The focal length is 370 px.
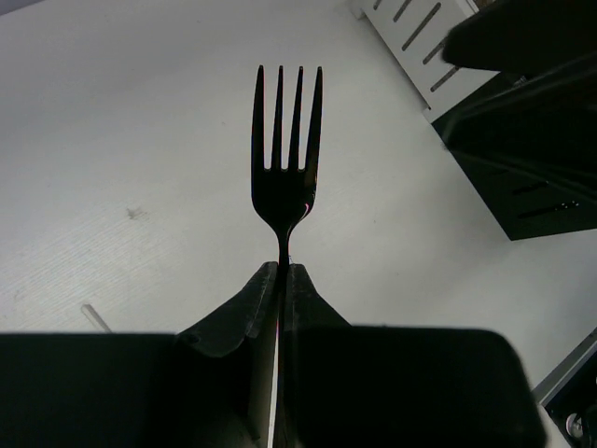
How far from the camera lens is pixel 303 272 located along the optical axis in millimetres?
132

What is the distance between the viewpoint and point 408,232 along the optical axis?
45.1cm

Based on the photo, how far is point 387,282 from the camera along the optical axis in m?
0.436

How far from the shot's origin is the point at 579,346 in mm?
480

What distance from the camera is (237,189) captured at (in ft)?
1.355

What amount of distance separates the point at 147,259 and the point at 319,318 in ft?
1.095

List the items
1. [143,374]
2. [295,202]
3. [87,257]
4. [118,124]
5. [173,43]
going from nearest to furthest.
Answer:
1. [143,374]
2. [295,202]
3. [87,257]
4. [118,124]
5. [173,43]

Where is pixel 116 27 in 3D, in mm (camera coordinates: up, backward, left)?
(230, -410, 204)

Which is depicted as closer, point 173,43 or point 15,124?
point 15,124

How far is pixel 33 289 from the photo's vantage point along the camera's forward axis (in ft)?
1.161

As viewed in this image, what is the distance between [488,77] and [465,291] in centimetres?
25.1

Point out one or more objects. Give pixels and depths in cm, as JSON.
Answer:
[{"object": "dark fork", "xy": [284, 191], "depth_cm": 13.6}]

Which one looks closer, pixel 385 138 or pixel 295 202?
pixel 295 202

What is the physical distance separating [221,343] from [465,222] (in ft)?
1.523

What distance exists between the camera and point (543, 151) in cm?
10.7

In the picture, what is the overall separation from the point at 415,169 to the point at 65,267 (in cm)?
41.5

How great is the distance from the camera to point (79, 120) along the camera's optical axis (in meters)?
0.386

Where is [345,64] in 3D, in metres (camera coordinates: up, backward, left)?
(0.212, -0.468, -0.065)
